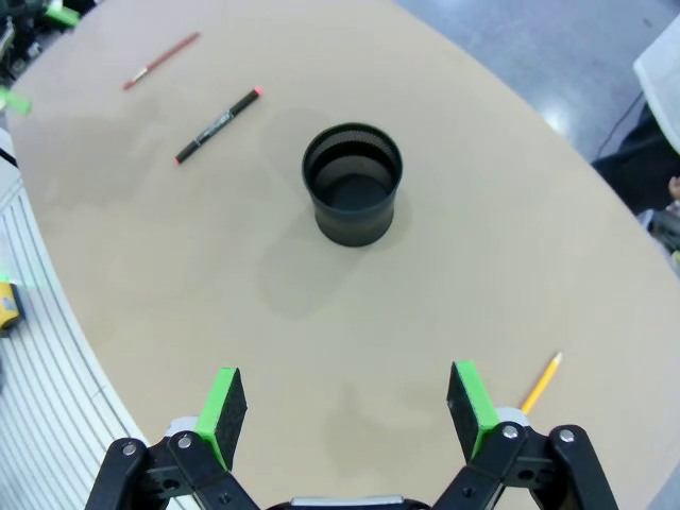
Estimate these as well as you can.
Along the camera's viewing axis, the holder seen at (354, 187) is 397 millimeters out.
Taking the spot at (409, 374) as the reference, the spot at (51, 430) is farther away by 132 millimeters.
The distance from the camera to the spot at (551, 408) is 340 millimeters.
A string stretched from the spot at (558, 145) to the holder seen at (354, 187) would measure 263 millimeters.
